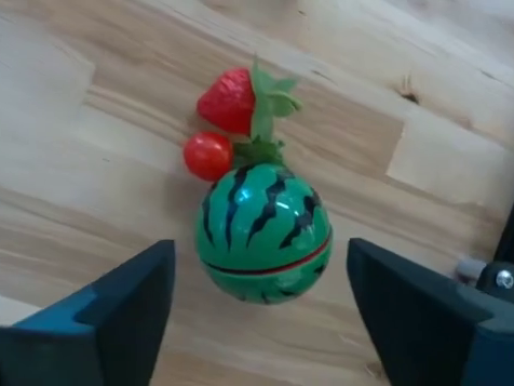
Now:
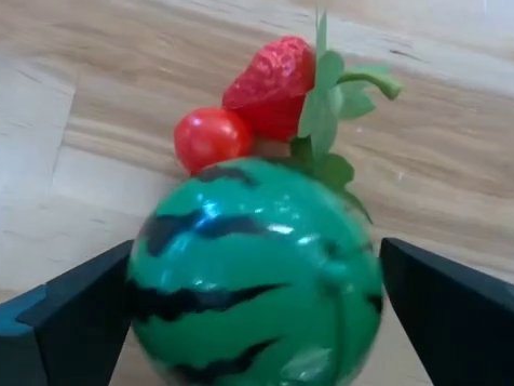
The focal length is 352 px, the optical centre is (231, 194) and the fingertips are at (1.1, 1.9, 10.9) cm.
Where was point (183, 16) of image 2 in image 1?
[178, 25]
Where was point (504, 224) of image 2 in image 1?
[366, 193]
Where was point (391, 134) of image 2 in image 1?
[304, 126]
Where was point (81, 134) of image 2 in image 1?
[98, 98]
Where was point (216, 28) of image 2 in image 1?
[200, 38]
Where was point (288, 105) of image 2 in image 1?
[242, 114]
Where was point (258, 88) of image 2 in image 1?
[221, 102]
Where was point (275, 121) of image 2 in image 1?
[235, 123]
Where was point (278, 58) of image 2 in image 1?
[232, 84]
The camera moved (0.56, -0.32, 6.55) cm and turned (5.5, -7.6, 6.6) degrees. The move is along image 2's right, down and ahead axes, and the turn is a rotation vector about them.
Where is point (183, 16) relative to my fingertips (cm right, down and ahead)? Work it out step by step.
Match in image 1: (178, 25)
Lens distortion: small
Corrected for the turn = (178, 25) rotated by (-5.5, 7.6, -6.6) degrees = (210, 71)
Shift in y = 71 - 16 = 55 px
Pixels from centre = 71 - 194 = -123 px
Depth = (focal length * move down - pixels from centre * move ahead) / shift = (352 * (-0.32) - (-123) * 6.55) / 55 = (-112.64 - (-805.65)) / 55 = 693.01 / 55 = 12.6 cm
Right of the camera = (x - centre x) * depth / focal length = (183 - 231) * 12.6 / 352 = -1.7 cm
Down from the camera = (y - centre y) * depth / focal length = (16 - 194) * 12.6 / 352 = -6.4 cm
From the fingertips = (right, down, depth) - fingertips = (-1.7, -6.4, 12.6) - (1.1, 1.9, 10.9) = (-2.8, -8.3, 1.7) cm
Would the fingertips close on that exact spot? no
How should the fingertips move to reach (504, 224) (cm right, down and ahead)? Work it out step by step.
Match in image 1: (366, 193)
Lens distortion: small
Corrected for the turn = (366, 193) rotated by (-5.5, 7.6, -6.6) degrees = (424, 208)
Shift in x = 424 - 504 = -80 px
Pixels from centre = 424 - 231 = 193 px
Depth = (focal length * move right - pixels from centre * move ahead) / shift = (352 * 0.56 - 193 * 6.55) / (-80) = (197.12 - 1264.15) / (-80) = -1067.03 / (-80) = 13.3 cm
Right of the camera ~ 10.5 cm
Down from the camera ~ 1.1 cm
From the fingertips = (right, down, depth) - fingertips = (10.5, 1.1, 13.3) - (1.1, 1.9, 10.9) = (9.4, -0.8, 2.4) cm
Would the fingertips close on that exact spot? no
